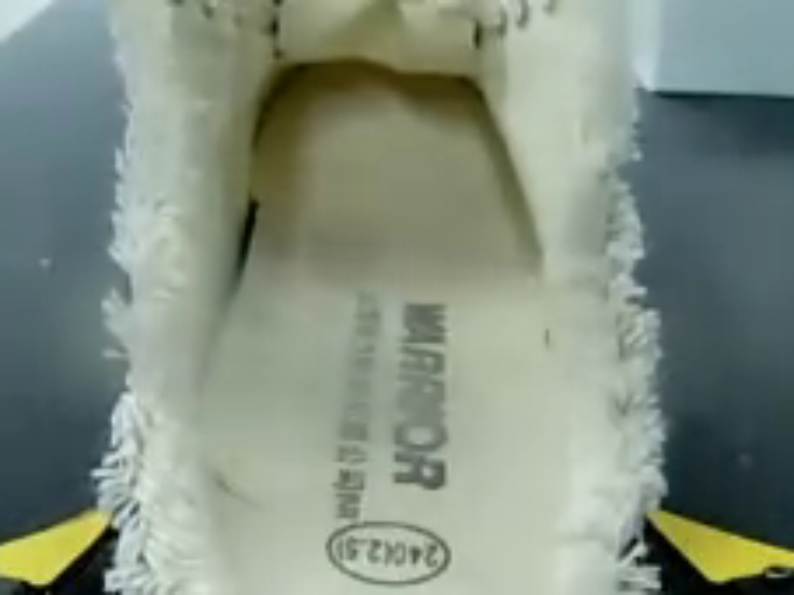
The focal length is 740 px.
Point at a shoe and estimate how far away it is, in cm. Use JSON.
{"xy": [386, 463], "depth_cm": 11.5}
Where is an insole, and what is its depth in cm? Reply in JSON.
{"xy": [386, 386], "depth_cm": 12.8}
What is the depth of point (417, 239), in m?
0.154
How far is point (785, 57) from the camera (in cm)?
34.4
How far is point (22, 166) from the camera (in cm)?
26.5
